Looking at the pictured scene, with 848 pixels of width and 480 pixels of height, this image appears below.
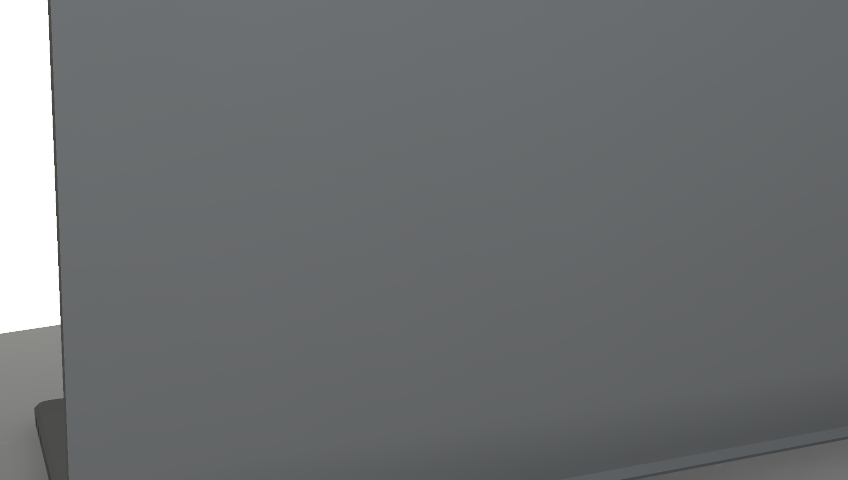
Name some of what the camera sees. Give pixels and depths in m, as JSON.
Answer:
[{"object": "laptop", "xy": [446, 237], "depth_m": 0.342}]

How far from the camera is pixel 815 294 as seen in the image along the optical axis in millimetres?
426

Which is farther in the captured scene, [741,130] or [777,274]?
[777,274]

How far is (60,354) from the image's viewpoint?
76.3cm

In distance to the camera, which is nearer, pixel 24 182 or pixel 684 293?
pixel 684 293

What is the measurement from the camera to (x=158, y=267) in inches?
12.21

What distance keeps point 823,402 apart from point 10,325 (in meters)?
2.271

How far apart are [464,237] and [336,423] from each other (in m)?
0.080

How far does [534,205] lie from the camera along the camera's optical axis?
34.7 cm

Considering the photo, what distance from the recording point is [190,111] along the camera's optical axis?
0.285 meters

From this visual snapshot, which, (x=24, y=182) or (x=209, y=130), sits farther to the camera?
(x=24, y=182)

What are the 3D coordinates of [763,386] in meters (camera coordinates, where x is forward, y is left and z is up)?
(0.450, -0.137, -0.059)

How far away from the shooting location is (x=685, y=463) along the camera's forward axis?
460 mm

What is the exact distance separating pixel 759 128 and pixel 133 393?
0.215 meters

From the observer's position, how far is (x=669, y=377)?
1.391ft

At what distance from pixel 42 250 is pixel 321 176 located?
2358 millimetres

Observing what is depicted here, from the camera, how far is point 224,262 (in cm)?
31.7

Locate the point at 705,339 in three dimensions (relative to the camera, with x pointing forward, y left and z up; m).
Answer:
(0.418, -0.106, -0.037)
